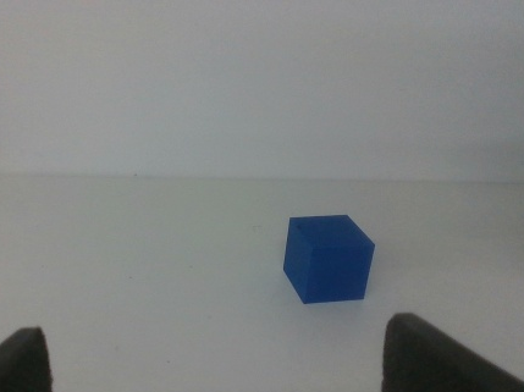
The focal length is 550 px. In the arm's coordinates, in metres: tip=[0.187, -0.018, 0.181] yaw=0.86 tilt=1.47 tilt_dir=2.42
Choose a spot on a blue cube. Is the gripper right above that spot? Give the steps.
Blue cube: at (329, 258)
Spot straight below the gripper: below the picture
Error right in the picture ≈ 0.100 m
Error up in the picture ≈ 0.271 m
Picture right, in the arm's axes = (cos(yaw), sin(yaw)) = (cos(0.86), sin(0.86)) = (0.652, 0.758)
Picture up, in the arm's axes = (-sin(yaw), cos(yaw)) = (-0.758, 0.652)
Move = error right · picture right + error up · picture up = 0.100 · (0.652, 0.758) + 0.271 · (-0.758, 0.652) = (-0.140, 0.252) m
Target = tip + move = (0.187, -0.018) + (-0.140, 0.252) = (0.047, 0.234) m
Distance to move = √((-0.140)² + 0.252²) = 0.288 m
Lined up (within 0.02 m)? 0.288 ≥ 0.02, so no
